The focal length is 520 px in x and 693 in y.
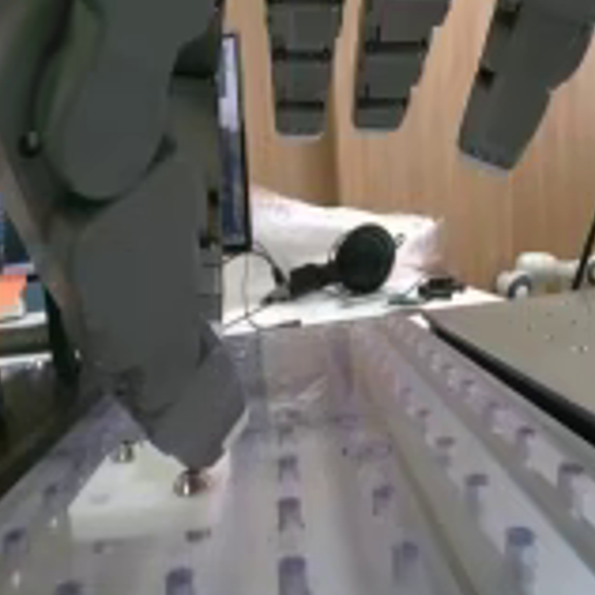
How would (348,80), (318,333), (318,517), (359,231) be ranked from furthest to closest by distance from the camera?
1. (348,80)
2. (359,231)
3. (318,333)
4. (318,517)

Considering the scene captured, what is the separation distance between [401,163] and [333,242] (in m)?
1.570

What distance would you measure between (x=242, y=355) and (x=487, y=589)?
0.209 meters

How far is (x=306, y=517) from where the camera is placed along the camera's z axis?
0.130 m

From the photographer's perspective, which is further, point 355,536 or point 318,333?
point 318,333

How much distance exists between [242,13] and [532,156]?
5.181 ft

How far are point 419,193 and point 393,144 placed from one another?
22.1 centimetres

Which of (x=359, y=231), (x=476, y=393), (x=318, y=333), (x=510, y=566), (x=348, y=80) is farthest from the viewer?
(x=348, y=80)

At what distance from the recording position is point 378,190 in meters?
2.544

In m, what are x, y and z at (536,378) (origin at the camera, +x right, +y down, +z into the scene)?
(0.098, 0.025, 0.216)

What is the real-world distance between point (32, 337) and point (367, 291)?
0.601 metres

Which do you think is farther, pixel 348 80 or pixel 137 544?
pixel 348 80

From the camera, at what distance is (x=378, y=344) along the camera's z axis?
291mm

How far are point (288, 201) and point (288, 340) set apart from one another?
2.506 ft

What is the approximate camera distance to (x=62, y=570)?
0.385 ft

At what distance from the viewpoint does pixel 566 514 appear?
120 millimetres

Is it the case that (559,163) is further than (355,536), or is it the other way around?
(559,163)

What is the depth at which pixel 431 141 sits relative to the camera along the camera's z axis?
253.5cm

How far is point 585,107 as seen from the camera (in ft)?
8.894

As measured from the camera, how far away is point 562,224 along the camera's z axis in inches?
108.33

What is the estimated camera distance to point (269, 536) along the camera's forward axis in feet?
0.403

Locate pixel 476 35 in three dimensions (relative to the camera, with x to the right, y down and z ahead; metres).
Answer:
(0.850, -0.939, 2.507)

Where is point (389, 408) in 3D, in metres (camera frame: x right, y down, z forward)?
(0.034, 0.031, 0.194)
